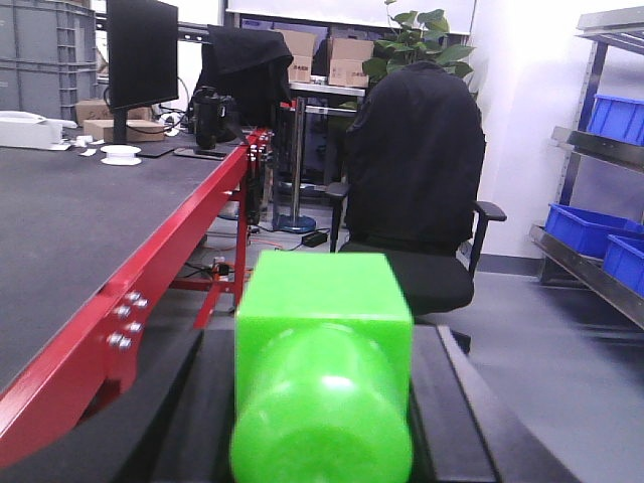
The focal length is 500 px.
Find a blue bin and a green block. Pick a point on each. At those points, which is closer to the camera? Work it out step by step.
Blue bin: pixel (618, 116), depth ≈ 210.0 cm
Green block: pixel (325, 322), depth ≈ 8.5 cm
Depths: 8.5 < 210.0
Closer: green block
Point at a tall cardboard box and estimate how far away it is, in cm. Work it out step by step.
Position in the image: (349, 52)
Opposite edges: (348, 85), (352, 39)
Apparent span = √((352 − 348)² + (85 − 39)²) = 46 px
Actual span ≈ 26.8 cm
Depth = focal length × actual span ÷ apparent span = 500 × 26.8 ÷ 46 = 291.3 cm
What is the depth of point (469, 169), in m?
2.048
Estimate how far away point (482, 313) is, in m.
2.445
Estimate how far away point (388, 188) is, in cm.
207.9
